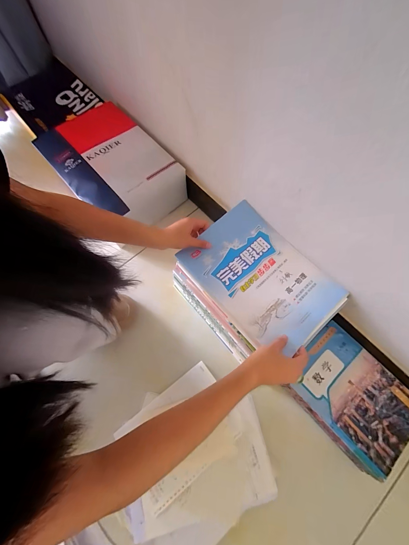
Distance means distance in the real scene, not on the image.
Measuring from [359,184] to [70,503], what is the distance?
1.889 feet

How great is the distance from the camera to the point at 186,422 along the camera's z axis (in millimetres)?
276

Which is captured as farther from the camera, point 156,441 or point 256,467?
point 256,467

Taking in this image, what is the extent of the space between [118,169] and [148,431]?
57.9 cm

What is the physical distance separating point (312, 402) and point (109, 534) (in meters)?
0.484

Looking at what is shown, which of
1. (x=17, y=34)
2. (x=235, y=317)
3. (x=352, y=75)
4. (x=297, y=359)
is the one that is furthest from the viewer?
(x=17, y=34)

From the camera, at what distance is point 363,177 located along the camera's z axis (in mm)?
421

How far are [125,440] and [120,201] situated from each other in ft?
1.656

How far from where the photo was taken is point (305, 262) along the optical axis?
1.682 ft

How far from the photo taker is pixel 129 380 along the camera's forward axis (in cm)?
60.4

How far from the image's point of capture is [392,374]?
528 millimetres

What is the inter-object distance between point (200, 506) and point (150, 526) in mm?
103

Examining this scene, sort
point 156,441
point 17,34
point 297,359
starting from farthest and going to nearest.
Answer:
point 17,34 → point 297,359 → point 156,441

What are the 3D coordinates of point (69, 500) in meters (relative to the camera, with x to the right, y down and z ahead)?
(-0.113, 0.192, 0.203)

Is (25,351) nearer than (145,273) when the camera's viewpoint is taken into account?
Yes

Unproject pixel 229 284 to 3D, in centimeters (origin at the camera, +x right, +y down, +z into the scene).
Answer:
(4.9, 2.4, 48.1)

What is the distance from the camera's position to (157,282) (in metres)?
0.674

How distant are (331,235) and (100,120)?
0.679 meters

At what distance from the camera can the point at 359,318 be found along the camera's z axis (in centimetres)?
51.7

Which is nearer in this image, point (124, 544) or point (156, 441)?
point (156, 441)

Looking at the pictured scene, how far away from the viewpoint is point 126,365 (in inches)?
24.53

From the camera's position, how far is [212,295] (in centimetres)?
47.3

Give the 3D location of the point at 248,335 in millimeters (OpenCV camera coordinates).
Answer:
(81, 116, 446)
